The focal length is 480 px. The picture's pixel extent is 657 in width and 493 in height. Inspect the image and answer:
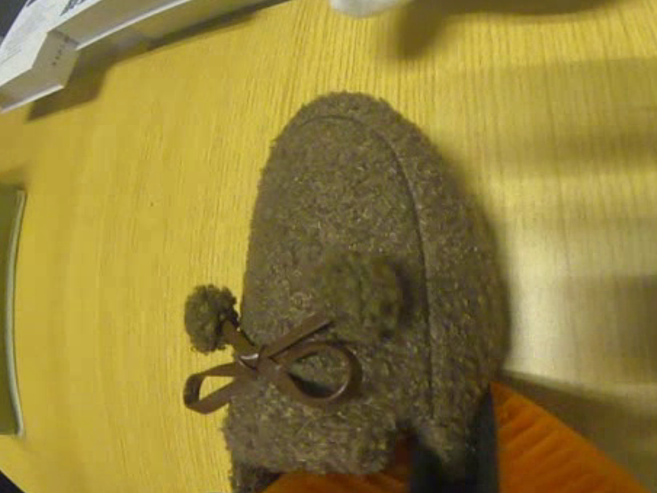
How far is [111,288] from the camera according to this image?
29.3 cm

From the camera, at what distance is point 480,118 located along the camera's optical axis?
0.193m

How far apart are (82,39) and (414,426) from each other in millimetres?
372

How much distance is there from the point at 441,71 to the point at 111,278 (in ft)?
0.811

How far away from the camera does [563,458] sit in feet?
0.298

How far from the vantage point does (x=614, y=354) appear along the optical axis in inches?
5.92

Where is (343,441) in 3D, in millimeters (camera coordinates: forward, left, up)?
(108, -1, -54)

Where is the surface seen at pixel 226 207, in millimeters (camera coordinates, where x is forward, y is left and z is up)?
(255, 56, 23)

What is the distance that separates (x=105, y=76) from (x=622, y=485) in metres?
0.442

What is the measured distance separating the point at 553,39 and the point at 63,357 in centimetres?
39.5

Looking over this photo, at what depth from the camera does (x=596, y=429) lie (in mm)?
148

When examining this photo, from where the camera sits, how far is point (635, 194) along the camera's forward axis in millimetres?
155

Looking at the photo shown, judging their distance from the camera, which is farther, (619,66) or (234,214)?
(234,214)

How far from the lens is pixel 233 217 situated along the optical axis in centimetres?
25.1

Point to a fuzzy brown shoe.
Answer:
[361, 287]

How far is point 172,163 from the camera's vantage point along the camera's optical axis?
28.4cm

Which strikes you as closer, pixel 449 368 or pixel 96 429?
pixel 449 368

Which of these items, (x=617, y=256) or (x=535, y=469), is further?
(x=617, y=256)
